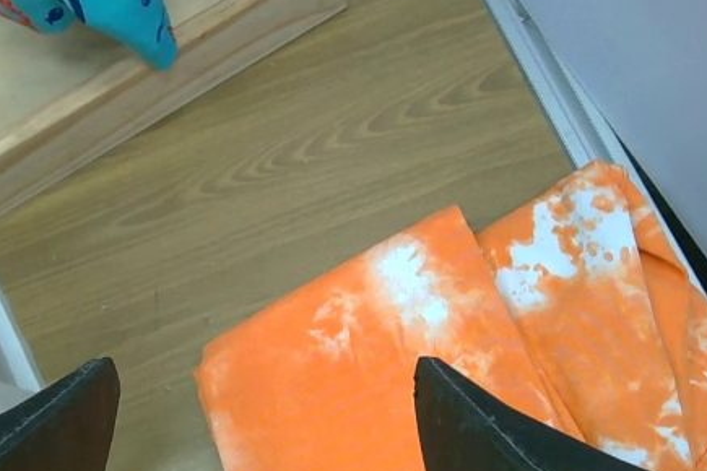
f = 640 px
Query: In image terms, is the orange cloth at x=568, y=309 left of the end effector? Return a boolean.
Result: false
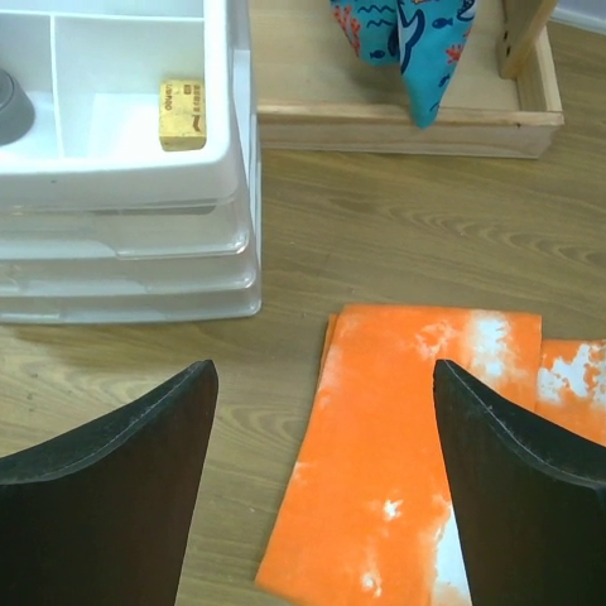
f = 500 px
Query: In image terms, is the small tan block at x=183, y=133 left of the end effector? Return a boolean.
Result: true
